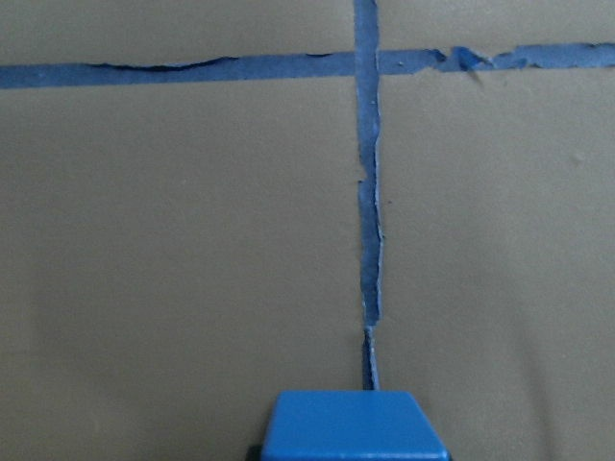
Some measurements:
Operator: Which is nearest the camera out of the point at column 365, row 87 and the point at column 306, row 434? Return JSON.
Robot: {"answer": "point at column 306, row 434"}
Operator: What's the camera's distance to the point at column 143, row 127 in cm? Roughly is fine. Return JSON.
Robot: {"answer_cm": 18}
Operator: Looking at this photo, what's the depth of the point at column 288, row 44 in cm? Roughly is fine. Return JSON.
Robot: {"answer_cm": 18}
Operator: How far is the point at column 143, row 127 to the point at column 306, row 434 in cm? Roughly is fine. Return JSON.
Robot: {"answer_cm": 13}
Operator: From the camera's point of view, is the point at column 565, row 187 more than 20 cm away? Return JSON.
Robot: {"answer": false}
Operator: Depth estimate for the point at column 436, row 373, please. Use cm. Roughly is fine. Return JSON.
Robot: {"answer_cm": 17}
